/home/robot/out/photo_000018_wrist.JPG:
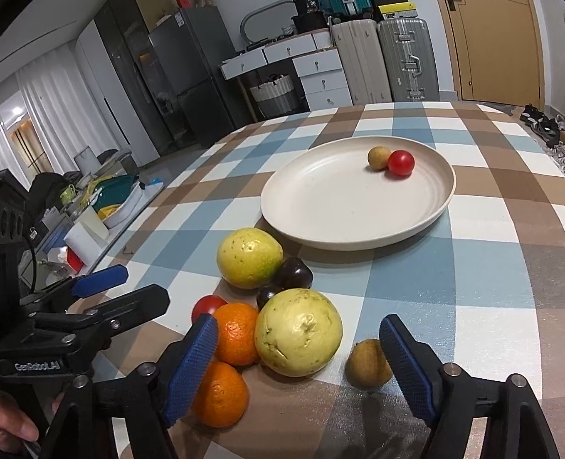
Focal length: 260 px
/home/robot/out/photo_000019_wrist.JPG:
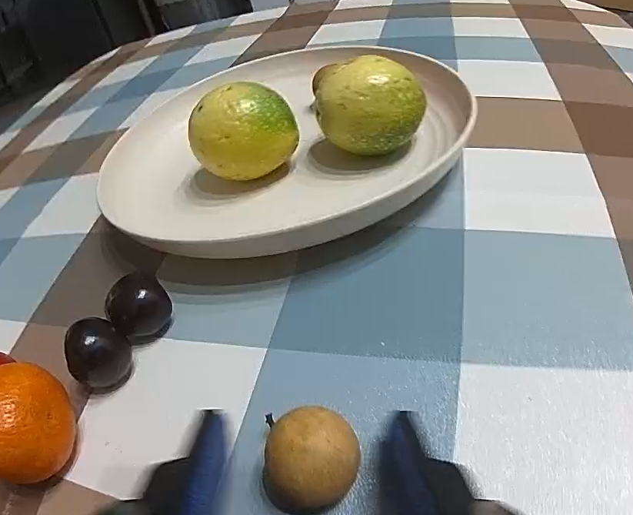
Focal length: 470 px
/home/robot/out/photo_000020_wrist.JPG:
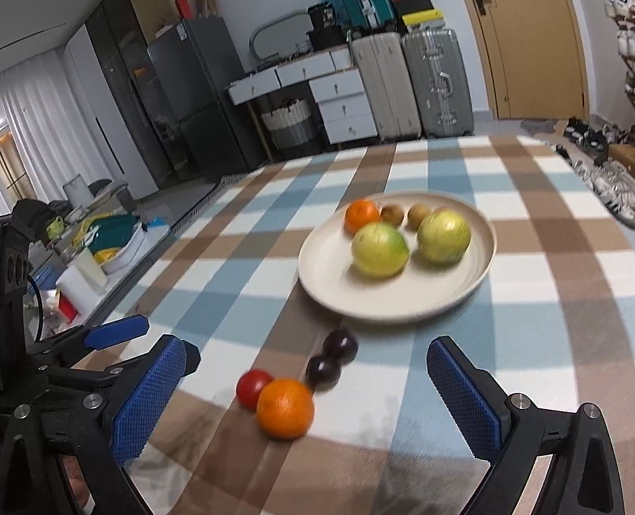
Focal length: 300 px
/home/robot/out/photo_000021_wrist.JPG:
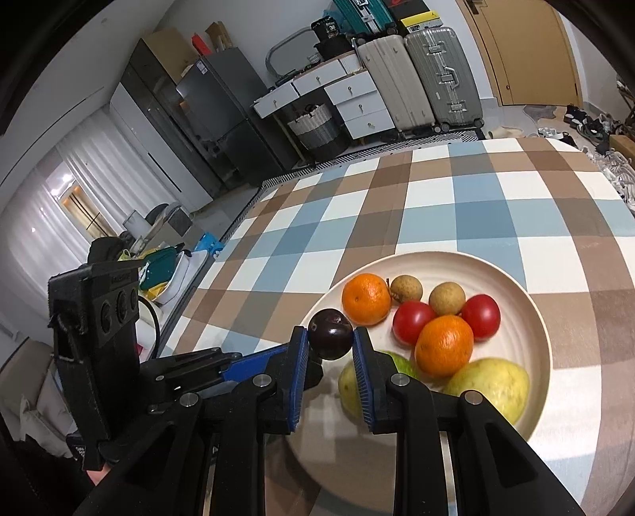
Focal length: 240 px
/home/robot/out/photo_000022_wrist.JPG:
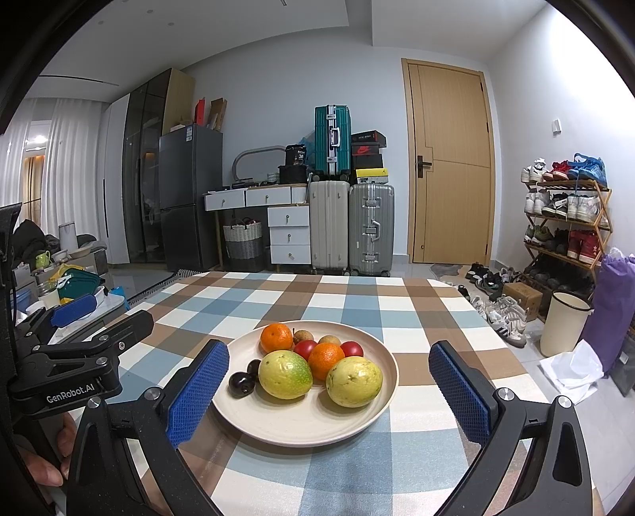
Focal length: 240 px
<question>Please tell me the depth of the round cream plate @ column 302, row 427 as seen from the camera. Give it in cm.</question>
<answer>18 centimetres.</answer>
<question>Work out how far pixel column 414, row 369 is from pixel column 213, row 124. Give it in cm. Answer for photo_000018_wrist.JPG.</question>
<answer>262 centimetres.</answer>
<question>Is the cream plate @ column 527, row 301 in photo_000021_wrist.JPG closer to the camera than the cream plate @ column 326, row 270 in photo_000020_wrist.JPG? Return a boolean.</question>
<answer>True</answer>
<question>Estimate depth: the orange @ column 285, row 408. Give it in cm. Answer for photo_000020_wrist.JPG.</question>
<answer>16 centimetres.</answer>
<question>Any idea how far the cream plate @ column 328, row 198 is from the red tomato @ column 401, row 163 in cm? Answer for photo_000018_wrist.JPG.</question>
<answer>9 centimetres.</answer>
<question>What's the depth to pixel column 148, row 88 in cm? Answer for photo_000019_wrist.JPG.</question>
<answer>42 centimetres.</answer>
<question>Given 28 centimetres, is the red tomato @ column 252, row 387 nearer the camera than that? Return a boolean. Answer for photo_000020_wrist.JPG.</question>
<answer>True</answer>
